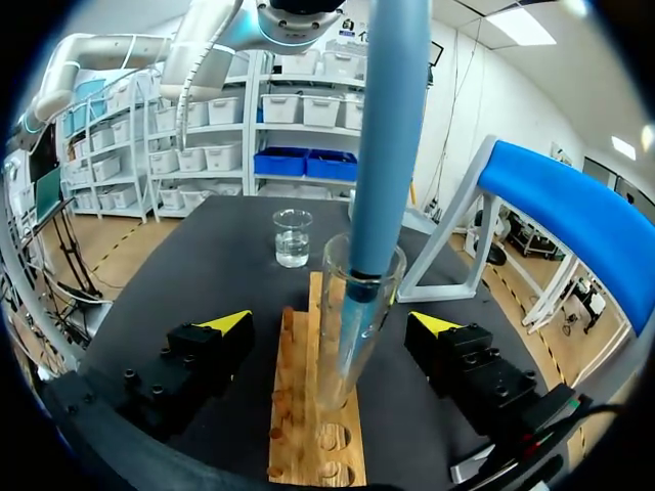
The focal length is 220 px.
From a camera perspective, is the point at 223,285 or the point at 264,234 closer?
the point at 223,285

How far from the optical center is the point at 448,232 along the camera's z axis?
258 mm

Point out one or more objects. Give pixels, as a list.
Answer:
- glass test tube (341,369)

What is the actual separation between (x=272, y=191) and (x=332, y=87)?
1141mm

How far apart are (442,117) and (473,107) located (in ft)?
1.74

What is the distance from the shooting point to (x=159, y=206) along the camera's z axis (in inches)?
73.70

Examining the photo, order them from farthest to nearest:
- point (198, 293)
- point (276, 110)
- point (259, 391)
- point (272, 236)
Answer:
1. point (276, 110)
2. point (272, 236)
3. point (198, 293)
4. point (259, 391)

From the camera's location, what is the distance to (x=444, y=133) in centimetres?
202.3

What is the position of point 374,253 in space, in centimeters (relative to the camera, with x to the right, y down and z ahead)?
(1.3, 0.4, 6.4)

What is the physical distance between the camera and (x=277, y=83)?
1.52 m

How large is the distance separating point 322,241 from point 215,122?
171.8 centimetres

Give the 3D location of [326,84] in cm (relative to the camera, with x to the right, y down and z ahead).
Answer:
(-4.2, -130.6, 149.1)

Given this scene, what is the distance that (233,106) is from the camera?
139.0 centimetres

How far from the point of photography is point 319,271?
0.37m

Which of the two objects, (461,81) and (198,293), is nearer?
(198,293)

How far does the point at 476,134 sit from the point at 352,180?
6.141ft

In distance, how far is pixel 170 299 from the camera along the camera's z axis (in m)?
0.26

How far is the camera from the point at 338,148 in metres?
2.13
